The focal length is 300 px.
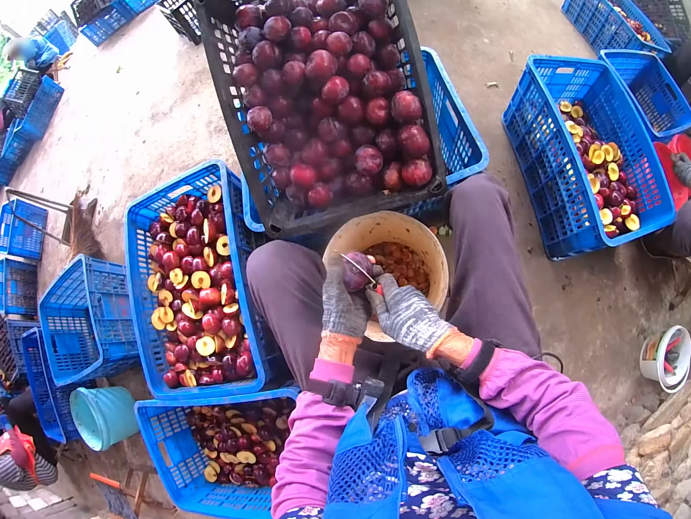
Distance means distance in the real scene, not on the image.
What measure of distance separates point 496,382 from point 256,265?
41.1 centimetres

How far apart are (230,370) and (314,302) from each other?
34.2 cm

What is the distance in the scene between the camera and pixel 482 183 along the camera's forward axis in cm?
42.0

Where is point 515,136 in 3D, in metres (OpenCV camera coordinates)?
(0.559, -0.397, 0.801)

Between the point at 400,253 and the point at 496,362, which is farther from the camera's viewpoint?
the point at 400,253

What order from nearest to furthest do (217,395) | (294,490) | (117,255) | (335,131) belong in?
1. (294,490)
2. (335,131)
3. (217,395)
4. (117,255)

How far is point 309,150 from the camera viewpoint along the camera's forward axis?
520 mm

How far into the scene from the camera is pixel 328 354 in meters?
0.406

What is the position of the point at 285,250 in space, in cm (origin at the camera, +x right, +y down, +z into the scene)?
(-10.3, -1.5, 50.1)

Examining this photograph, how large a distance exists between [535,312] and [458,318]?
498 mm

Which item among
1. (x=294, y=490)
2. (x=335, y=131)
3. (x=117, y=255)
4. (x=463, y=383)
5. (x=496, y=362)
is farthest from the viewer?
(x=117, y=255)

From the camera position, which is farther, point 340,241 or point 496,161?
point 496,161

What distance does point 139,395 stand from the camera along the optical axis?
0.937 metres

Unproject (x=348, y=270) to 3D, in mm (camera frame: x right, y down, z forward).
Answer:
(4, 16, 429)

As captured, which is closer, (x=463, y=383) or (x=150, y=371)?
(x=463, y=383)

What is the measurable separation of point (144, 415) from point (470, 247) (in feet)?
3.023

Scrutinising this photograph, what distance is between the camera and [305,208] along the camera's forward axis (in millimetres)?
586

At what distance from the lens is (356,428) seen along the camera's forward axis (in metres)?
0.309

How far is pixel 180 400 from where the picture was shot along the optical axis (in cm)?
58.4

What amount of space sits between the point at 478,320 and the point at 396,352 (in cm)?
15.0

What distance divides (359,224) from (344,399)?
1.223ft

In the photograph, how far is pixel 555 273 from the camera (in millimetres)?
769

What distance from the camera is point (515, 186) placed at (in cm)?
82.5
